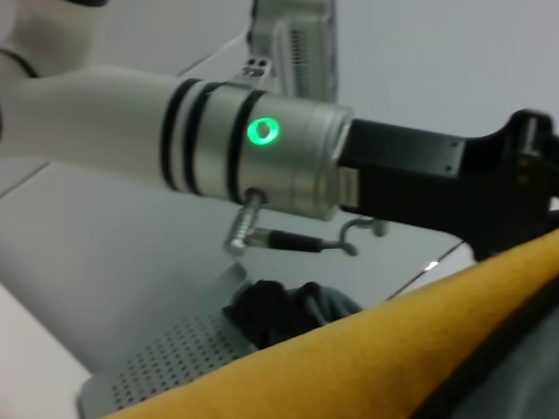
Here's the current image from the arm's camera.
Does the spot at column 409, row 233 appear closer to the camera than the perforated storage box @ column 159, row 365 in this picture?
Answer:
no
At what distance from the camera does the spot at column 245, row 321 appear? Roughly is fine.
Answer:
56 centimetres
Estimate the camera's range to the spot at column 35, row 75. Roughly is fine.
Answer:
33 centimetres
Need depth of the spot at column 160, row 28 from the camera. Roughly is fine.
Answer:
65 centimetres
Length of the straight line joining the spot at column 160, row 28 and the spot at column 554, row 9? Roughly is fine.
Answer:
46 centimetres
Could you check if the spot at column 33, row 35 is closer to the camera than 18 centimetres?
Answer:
no
